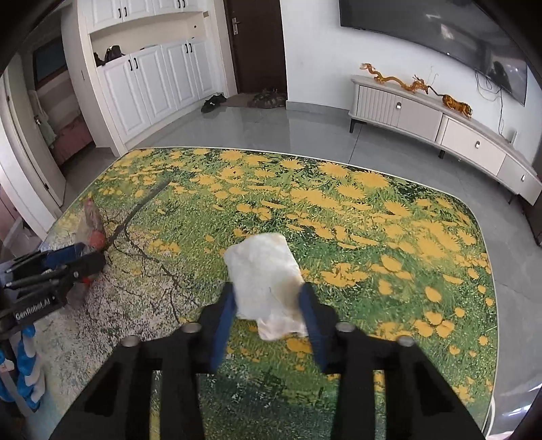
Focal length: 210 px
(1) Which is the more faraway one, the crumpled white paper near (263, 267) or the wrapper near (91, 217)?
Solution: The wrapper
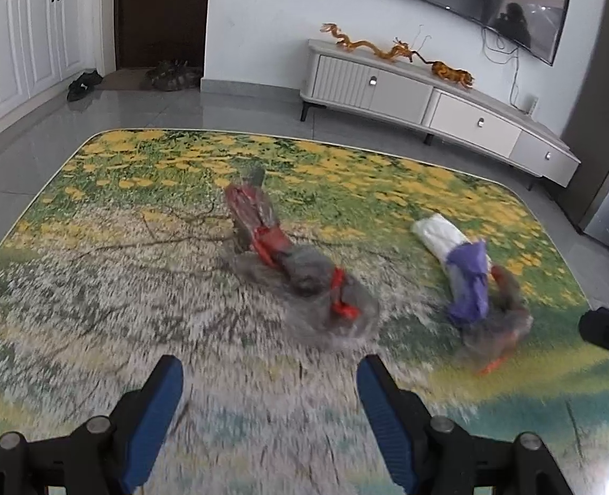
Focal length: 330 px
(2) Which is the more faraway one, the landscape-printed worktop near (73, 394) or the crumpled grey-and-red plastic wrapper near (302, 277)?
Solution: The crumpled grey-and-red plastic wrapper
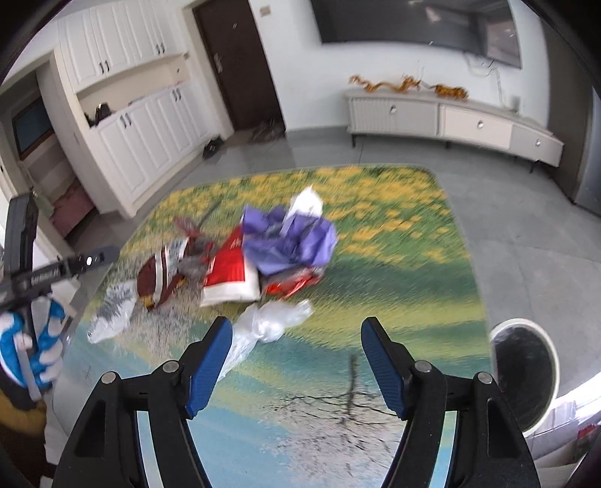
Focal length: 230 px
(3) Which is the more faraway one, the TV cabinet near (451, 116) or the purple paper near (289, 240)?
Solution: The TV cabinet
